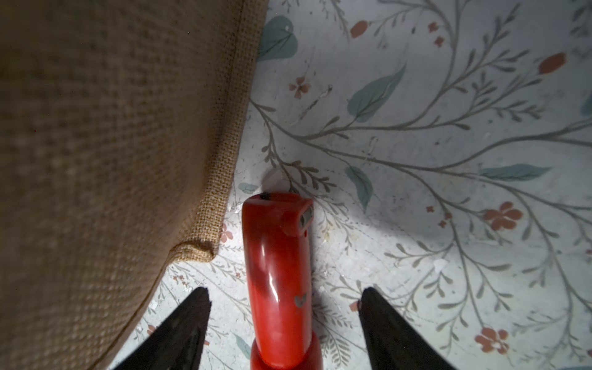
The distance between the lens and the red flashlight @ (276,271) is 3.9 in.
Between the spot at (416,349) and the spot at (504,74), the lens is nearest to the spot at (416,349).
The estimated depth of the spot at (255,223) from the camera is 3.9 in.
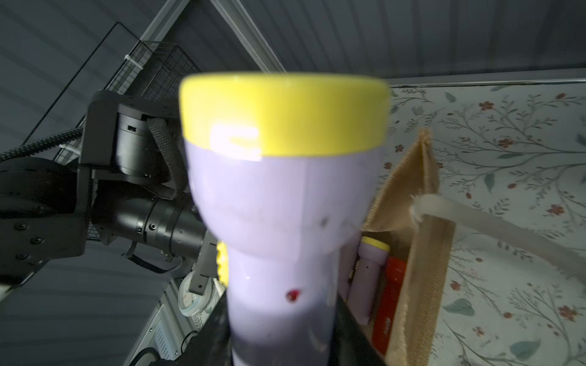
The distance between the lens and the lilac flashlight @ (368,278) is 13.0 in.
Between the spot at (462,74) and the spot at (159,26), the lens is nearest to the spot at (462,74).
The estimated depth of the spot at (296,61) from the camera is 24.9 in.
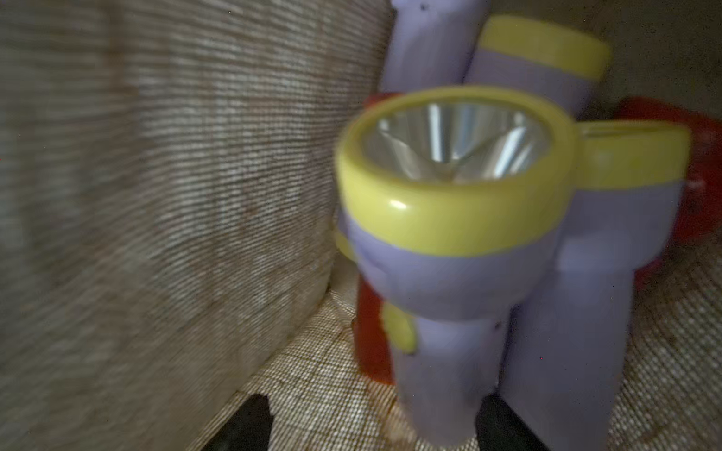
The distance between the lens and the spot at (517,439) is 2.8 in.
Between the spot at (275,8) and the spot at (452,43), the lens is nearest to the spot at (275,8).
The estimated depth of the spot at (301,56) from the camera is 3.6 in.
